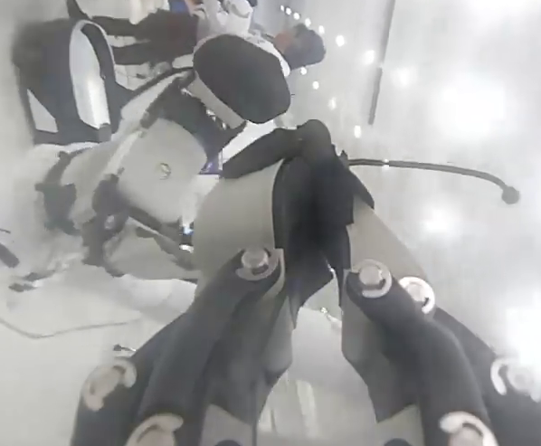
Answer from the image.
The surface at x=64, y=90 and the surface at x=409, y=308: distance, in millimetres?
2275mm.

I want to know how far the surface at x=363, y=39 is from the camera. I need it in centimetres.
633.9cm.

